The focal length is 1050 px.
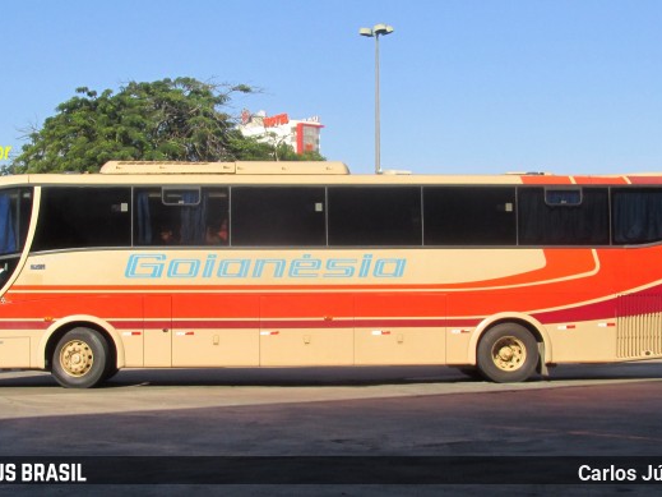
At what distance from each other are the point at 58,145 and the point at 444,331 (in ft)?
81.2

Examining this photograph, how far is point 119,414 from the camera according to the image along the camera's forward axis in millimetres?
13443

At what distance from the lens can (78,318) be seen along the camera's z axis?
1723 cm

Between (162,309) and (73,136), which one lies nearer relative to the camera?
(162,309)

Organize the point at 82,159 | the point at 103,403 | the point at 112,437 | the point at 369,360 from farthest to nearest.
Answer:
1. the point at 82,159
2. the point at 369,360
3. the point at 103,403
4. the point at 112,437

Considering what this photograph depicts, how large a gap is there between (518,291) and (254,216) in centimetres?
468

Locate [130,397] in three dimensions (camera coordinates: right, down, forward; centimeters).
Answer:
(-302, 225, 1576)

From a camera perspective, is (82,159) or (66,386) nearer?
(66,386)

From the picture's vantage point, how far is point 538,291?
18046mm

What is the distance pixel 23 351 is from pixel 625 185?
418 inches

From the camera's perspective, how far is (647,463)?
30.7ft

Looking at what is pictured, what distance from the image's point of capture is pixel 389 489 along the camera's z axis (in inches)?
325

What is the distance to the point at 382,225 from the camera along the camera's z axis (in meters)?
17.8

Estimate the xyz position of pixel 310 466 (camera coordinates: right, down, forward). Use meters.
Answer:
(-0.18, 1.95, 9.36)

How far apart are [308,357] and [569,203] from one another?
5222 millimetres

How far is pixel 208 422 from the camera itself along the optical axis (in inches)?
497

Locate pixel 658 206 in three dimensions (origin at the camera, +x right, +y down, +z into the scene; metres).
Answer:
(5.70, -0.73, 18.40)

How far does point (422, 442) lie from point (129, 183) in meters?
8.54

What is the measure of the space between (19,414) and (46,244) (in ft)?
14.4

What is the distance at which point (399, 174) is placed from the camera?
1824 centimetres

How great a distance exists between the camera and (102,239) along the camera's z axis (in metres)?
17.3

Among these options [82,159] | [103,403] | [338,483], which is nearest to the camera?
[338,483]

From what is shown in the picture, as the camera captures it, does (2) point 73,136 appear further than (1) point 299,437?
Yes
